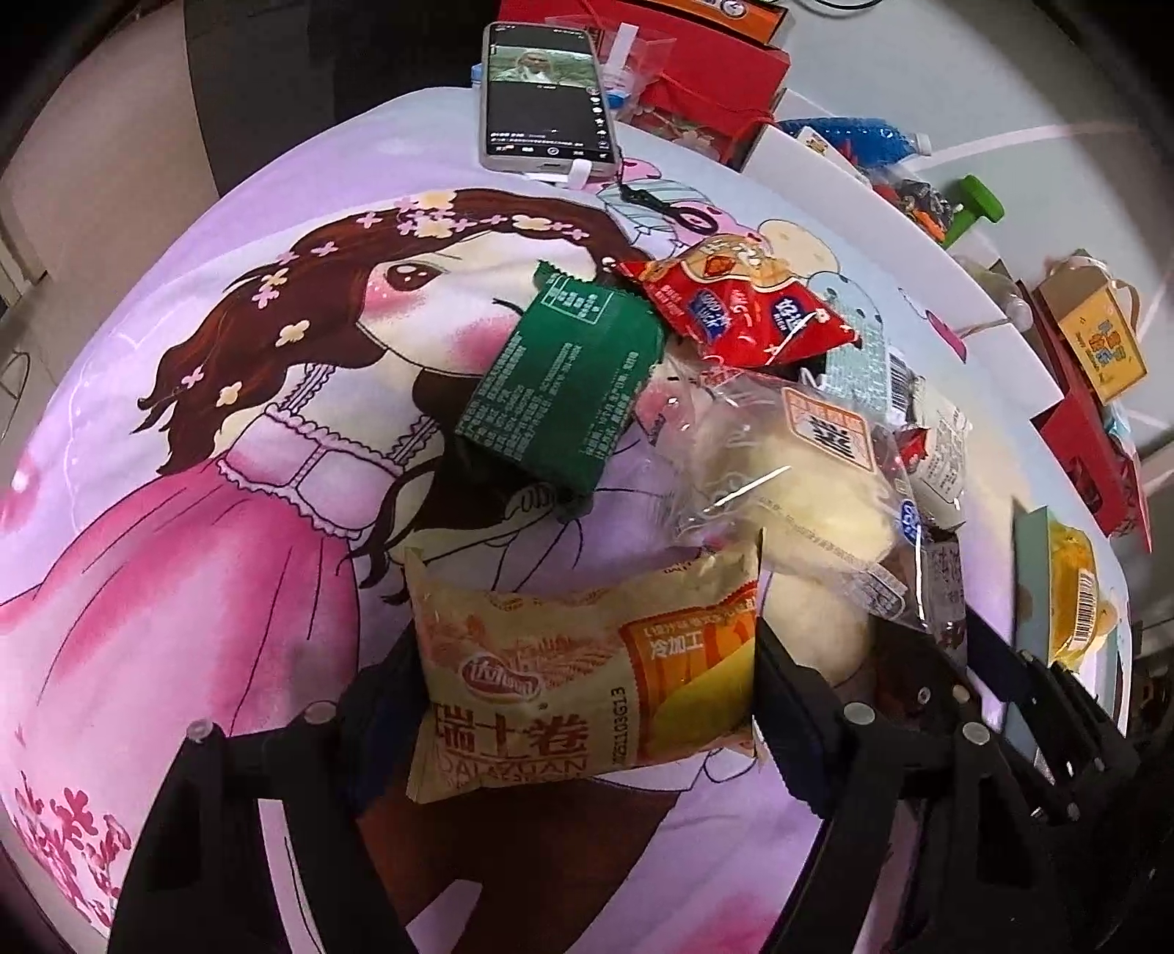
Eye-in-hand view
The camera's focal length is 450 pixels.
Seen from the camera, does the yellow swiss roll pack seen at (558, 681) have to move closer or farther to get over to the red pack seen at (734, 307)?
Farther

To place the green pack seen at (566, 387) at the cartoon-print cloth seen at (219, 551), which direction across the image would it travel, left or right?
Left

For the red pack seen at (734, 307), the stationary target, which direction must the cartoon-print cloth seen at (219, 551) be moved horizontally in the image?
Right

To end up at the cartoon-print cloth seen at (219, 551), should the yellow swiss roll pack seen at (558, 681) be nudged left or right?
Left

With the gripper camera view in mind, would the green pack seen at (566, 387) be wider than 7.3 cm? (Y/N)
N

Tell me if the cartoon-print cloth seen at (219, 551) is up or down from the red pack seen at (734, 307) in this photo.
Down

